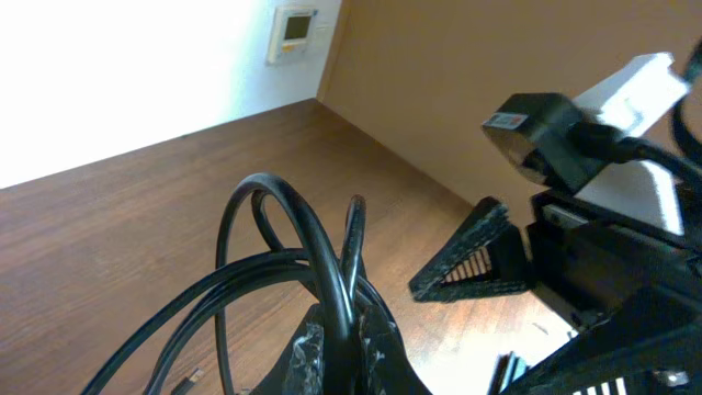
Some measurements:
**distance the spot at pixel (654, 368) and the spot at pixel (139, 362)
[centimetres] No need to be exact. Don't use digits.**
forty-eight centimetres

**Estimate how far from the lens the spot at pixel (336, 183) is. [centimetres] No need to be exact. Don't use digits.**
eighty centimetres

**What is the depth value of the spot at pixel (261, 46), in centimetres? No need to be exact. Don't use digits.**
seventy-seven centimetres

**Which is closer to the camera if you compare the spot at pixel (670, 230) and the spot at pixel (139, 362)?**
the spot at pixel (670, 230)

